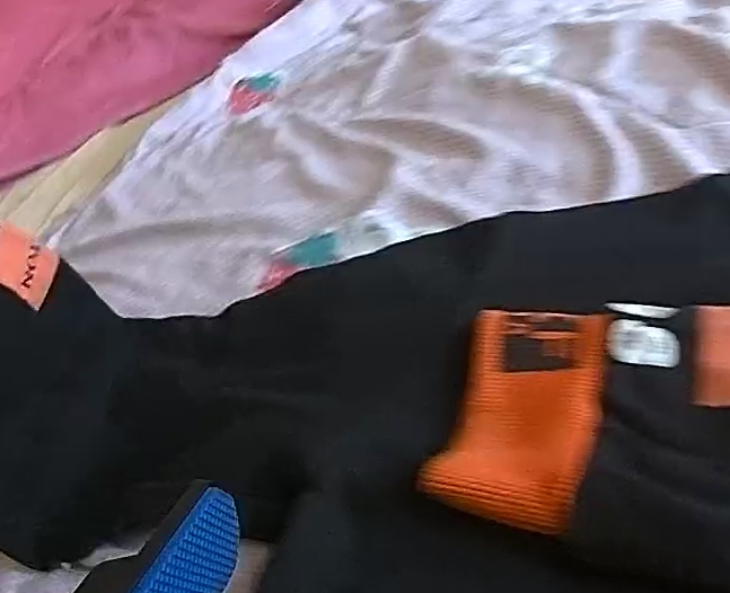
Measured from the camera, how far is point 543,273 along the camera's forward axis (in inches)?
11.06

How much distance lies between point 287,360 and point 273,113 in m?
0.302

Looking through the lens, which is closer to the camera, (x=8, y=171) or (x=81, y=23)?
(x=8, y=171)

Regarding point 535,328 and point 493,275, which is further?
point 493,275

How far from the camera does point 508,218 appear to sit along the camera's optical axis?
311 mm

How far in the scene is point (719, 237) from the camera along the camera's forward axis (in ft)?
0.850

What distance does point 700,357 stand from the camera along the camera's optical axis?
0.736ft

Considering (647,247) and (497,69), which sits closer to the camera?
(647,247)

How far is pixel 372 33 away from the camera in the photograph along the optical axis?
637 millimetres

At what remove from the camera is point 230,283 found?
0.378m

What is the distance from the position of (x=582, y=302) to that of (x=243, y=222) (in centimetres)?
22.5

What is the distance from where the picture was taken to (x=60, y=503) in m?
0.248

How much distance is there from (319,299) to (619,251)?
0.136 meters

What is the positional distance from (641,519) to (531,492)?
0.035 meters

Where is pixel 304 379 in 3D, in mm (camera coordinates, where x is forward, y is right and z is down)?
(284, -26, 34)

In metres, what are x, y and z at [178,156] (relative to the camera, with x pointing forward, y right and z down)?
(0.554, -0.158, -0.114)

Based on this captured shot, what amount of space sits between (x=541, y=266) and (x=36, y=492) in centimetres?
22.6

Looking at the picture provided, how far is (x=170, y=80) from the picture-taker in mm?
756

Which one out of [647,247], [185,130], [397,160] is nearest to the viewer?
[647,247]

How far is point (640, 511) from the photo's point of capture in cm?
18.2

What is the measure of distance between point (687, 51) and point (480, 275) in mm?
219

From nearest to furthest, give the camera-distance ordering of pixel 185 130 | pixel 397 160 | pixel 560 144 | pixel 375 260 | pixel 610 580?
1. pixel 610 580
2. pixel 375 260
3. pixel 560 144
4. pixel 397 160
5. pixel 185 130

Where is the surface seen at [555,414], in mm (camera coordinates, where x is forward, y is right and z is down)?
(227, 64, 40)
